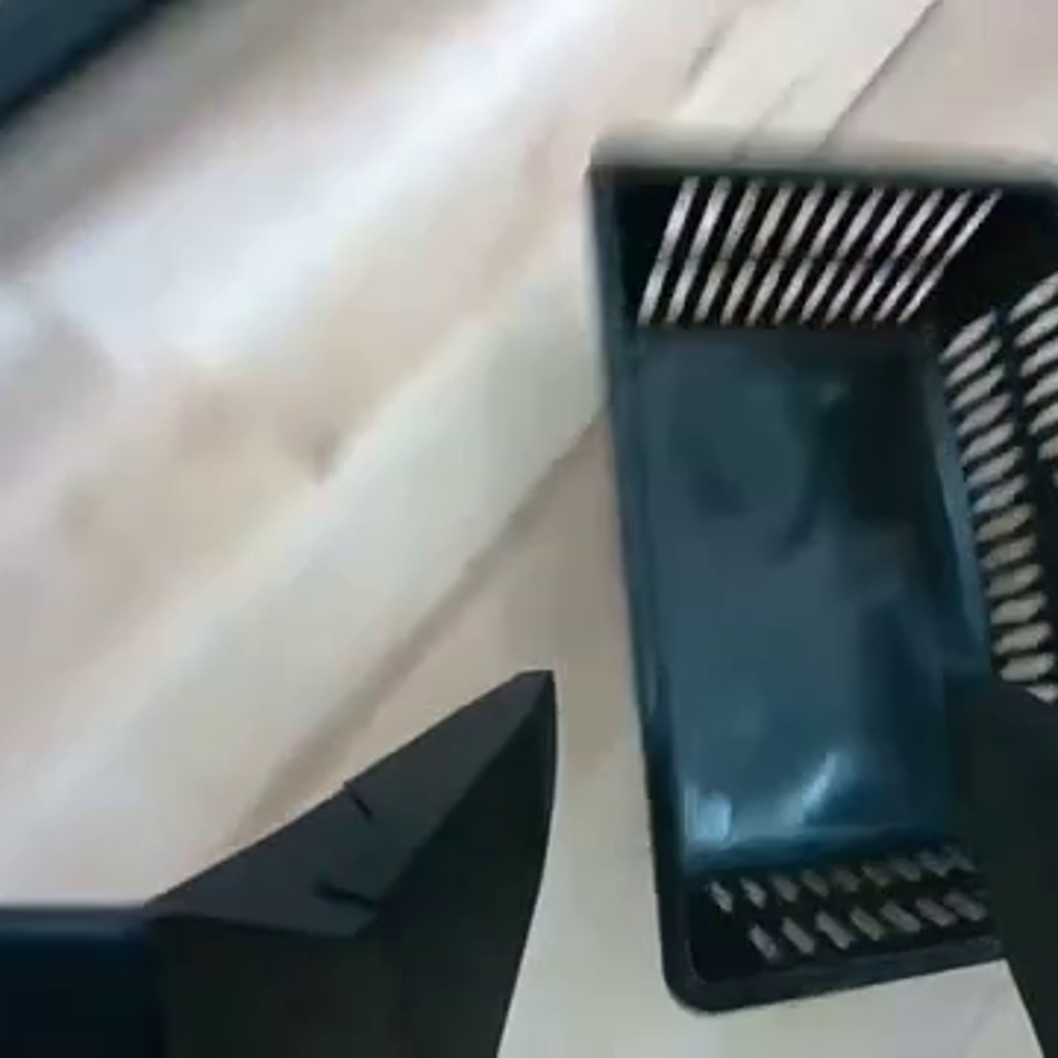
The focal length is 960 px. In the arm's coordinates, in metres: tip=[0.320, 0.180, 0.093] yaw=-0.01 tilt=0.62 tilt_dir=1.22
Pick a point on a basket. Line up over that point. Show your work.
Basket: at (868, 589)
Going straight down, the gripper lands at: (647, 723)
Gap right in the image ≈ 0.064 m
Gap up in the image ≈ 0.035 m
Image right, in the arm's axes = (cos(yaw), sin(yaw)) = (cos(-0.01), sin(-0.01)) = (1.000, -0.010)
Image up, in the arm's axes = (-sin(yaw), cos(yaw)) = (0.010, 1.000)
Move = gap right × image right + gap up × image up = 0.064 × (1.000, -0.010) + 0.035 × (0.010, 1.000) = (0.064, 0.034) m
Goal = tip + move = (0.320, 0.180) + (0.064, 0.034) = (0.384, 0.214) m
Distance to move = √(0.064² + 0.034²) = 0.072 m
Lined up already (within 0.02 m)? 0.072 ≥ 0.02, so no
